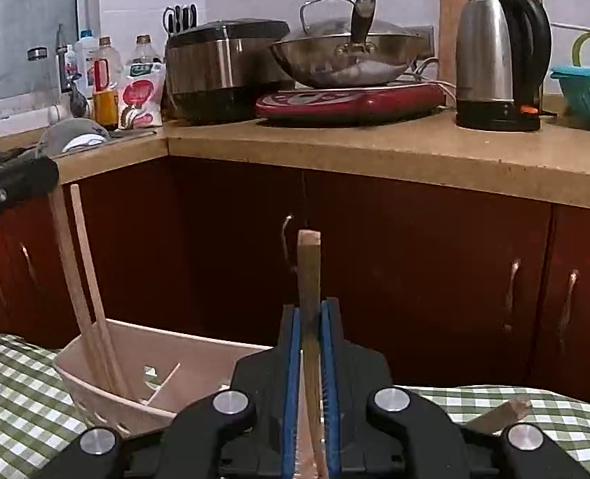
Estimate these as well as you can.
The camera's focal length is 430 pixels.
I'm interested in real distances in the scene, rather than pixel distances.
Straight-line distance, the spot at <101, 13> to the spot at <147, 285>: 37.0 inches.
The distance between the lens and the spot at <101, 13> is 46.1 inches.
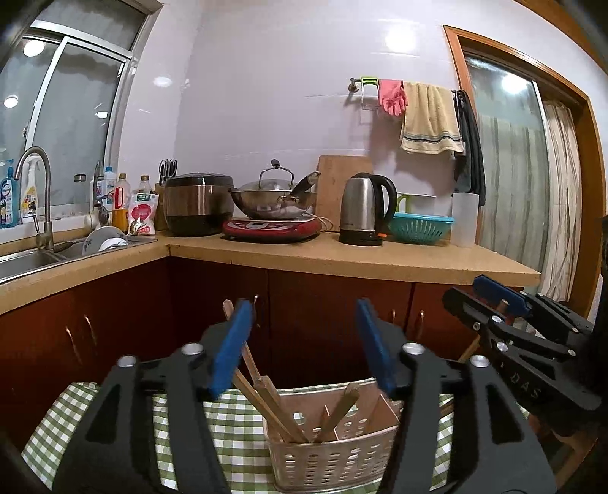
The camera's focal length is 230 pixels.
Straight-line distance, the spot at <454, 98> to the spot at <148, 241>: 57.0 inches.
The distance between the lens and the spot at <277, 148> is 43.7 inches.
